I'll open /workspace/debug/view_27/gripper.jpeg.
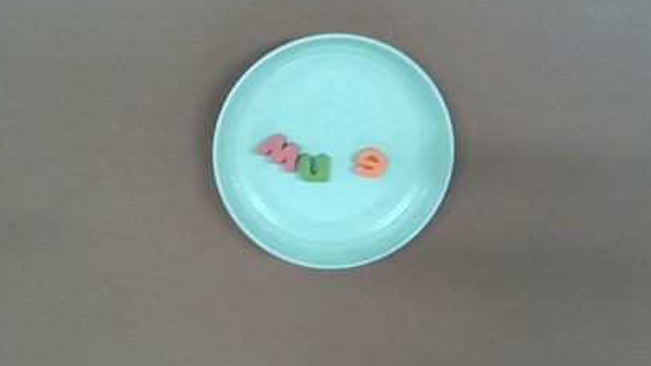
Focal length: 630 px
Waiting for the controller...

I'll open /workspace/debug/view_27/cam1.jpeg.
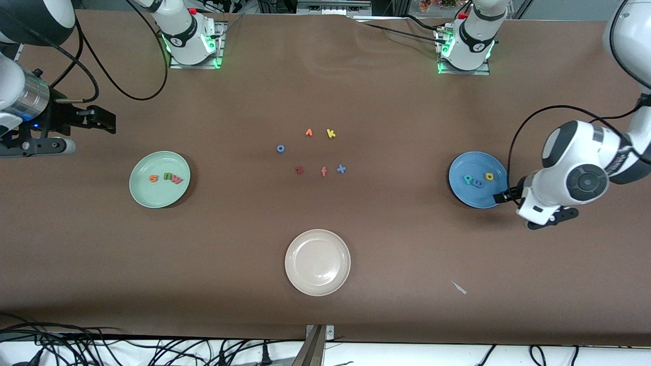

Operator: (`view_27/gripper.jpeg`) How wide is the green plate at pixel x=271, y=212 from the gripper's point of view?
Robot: ~19.9 centimetres
